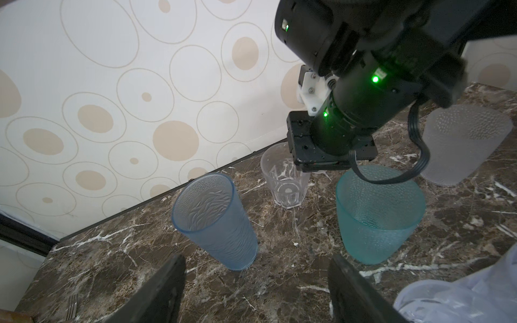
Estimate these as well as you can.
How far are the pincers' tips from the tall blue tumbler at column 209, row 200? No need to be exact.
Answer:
Looks like 19 centimeters.
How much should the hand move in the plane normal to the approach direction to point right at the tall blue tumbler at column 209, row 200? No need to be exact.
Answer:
Move the gripper 7 centimeters to the left and 8 centimeters down.
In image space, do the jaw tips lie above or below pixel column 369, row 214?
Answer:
In the image, the jaw tips are below pixel column 369, row 214.
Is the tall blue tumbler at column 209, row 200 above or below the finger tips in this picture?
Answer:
The tall blue tumbler at column 209, row 200 appears above the finger tips in the picture.
